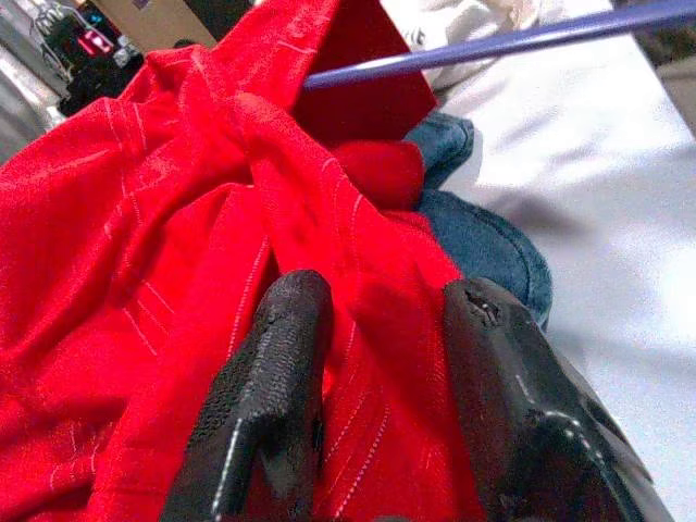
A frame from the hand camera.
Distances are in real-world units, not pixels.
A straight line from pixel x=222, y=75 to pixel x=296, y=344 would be 19.3cm long.
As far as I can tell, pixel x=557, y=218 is 20.2cm from the camera.
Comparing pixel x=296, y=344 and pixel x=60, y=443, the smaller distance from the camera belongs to pixel x=296, y=344.
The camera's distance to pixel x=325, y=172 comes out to 11.4cm.
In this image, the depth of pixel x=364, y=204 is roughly 10.3cm.
